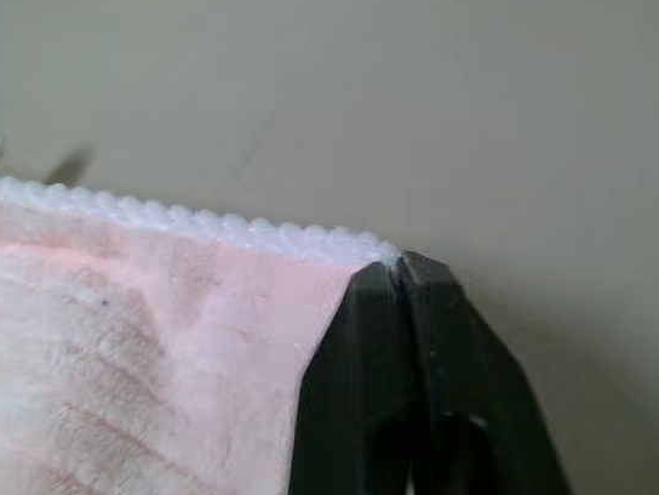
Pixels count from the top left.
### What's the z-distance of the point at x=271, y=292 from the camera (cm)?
11 cm

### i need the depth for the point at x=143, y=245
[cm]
13 cm

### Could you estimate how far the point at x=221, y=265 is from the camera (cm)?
12 cm

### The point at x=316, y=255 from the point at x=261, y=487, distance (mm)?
51 mm

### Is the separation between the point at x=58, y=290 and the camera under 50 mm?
no

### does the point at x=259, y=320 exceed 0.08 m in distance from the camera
yes

